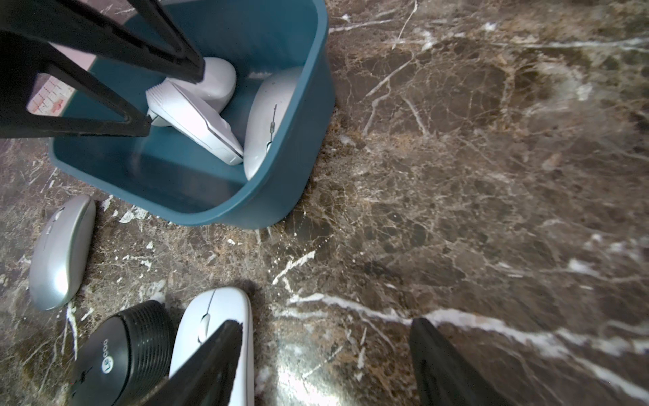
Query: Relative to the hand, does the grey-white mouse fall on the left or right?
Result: left
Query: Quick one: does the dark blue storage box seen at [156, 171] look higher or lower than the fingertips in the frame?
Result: higher
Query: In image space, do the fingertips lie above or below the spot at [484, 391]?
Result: above
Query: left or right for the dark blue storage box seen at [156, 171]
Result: left
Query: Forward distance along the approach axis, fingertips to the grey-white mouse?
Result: 10.8 cm
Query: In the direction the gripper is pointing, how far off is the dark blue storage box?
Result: 16.6 cm
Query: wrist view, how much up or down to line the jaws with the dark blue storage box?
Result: up 0.9 cm
